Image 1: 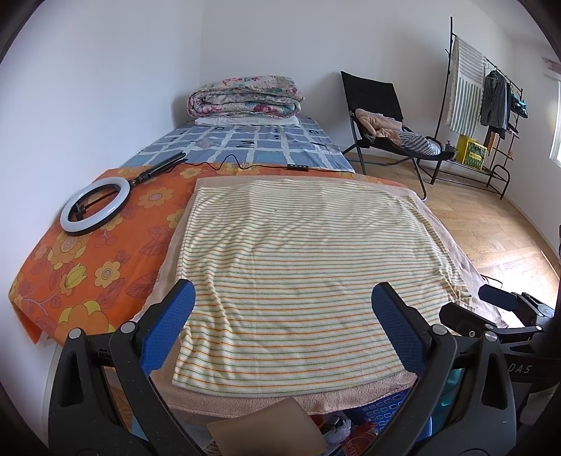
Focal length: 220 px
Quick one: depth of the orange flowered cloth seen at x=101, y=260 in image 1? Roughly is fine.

Approx. 31 cm.

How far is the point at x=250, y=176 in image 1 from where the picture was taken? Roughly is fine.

Approx. 55 cm.

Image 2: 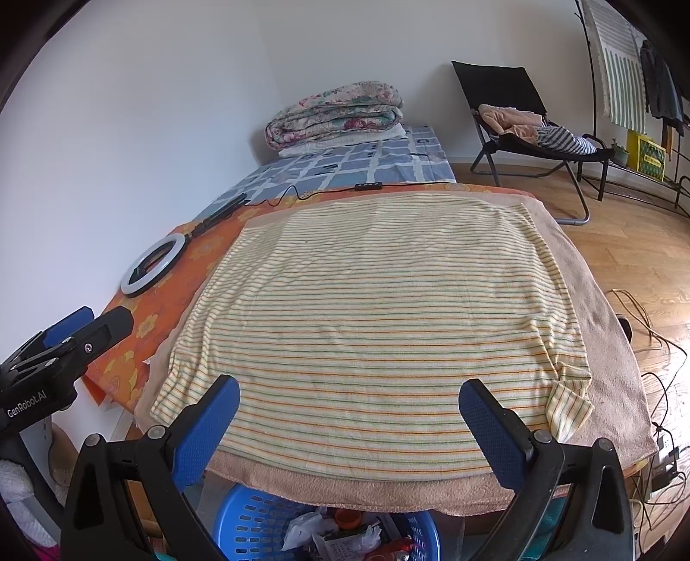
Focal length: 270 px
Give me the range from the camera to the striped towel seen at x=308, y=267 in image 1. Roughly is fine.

Approx. 33 cm.

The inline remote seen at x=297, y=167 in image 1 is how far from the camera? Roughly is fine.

Approx. 65 cm.

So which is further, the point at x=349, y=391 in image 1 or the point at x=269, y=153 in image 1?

The point at x=269, y=153 in image 1.

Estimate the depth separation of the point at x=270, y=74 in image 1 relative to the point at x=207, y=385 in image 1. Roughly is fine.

Approx. 129 cm.

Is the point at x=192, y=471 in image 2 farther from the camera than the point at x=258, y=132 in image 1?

No.

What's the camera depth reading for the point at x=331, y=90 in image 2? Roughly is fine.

Approx. 99 cm.

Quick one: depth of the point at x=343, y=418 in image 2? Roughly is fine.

Approx. 22 cm.

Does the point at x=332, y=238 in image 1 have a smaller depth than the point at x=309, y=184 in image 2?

Yes.

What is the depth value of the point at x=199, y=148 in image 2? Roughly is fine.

Approx. 88 cm.

